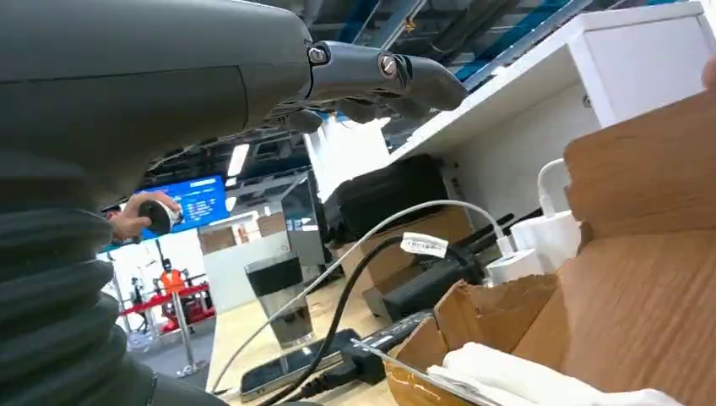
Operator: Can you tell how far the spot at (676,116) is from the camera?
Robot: It's about 16.9 cm away.
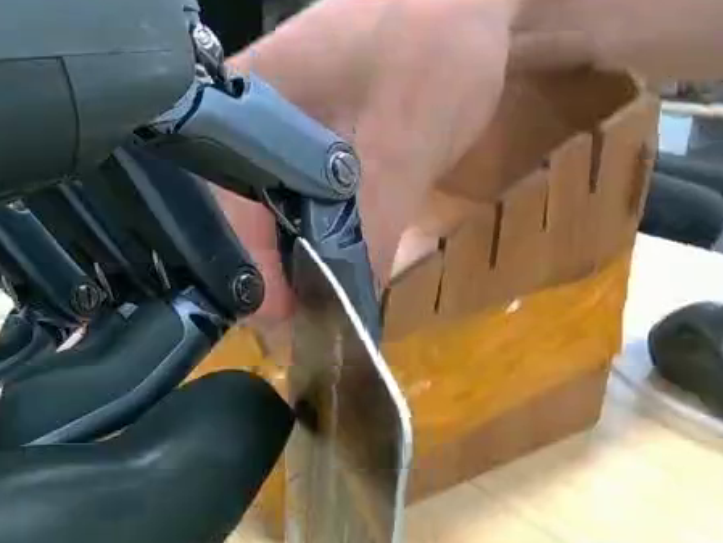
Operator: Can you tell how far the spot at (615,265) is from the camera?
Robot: It's about 25.6 cm away.
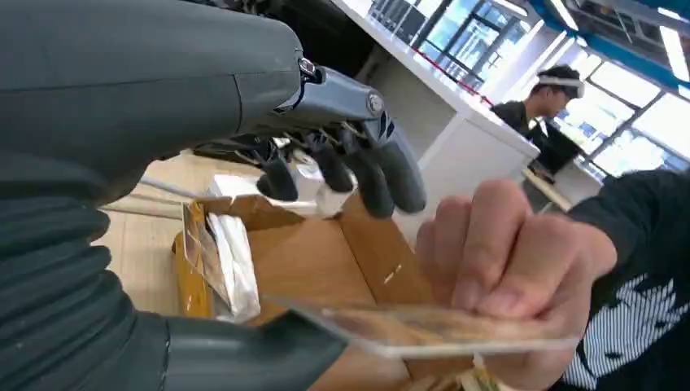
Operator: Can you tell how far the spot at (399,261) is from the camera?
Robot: It's about 32.0 cm away.
